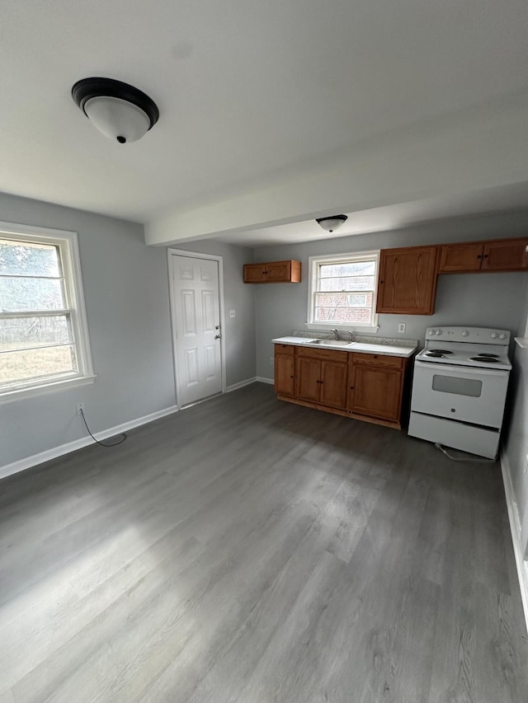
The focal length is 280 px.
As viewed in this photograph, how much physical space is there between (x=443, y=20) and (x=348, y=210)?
1120 millimetres

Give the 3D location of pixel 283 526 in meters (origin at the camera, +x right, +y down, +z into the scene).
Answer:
(0.13, 1.20, 1.95)

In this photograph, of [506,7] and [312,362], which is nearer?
[506,7]

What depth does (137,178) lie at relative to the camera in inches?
80.9

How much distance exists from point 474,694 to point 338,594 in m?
0.58

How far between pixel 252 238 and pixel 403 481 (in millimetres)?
3370

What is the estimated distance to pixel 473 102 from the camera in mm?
1287

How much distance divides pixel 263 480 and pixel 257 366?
301 cm

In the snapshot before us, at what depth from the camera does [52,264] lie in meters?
2.70

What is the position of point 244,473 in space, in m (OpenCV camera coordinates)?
(-0.17, 1.09, 2.52)

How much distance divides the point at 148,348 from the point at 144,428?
0.98m

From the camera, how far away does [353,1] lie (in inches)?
33.0

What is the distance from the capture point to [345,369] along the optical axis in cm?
363

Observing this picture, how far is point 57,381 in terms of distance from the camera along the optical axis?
276cm

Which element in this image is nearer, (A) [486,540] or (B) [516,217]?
(A) [486,540]

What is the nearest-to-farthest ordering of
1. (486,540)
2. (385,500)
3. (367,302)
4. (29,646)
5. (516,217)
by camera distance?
(29,646) < (486,540) < (385,500) < (516,217) < (367,302)

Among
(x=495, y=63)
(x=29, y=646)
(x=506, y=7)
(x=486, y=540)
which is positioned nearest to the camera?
(x=506, y=7)

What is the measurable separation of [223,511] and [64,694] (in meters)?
1.10

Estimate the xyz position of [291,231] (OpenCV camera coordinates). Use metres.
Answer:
(0.34, -1.49, 3.51)

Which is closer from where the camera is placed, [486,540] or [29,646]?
[29,646]

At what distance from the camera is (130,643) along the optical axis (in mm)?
1287

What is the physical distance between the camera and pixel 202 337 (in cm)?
423

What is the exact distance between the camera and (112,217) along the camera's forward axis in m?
3.00
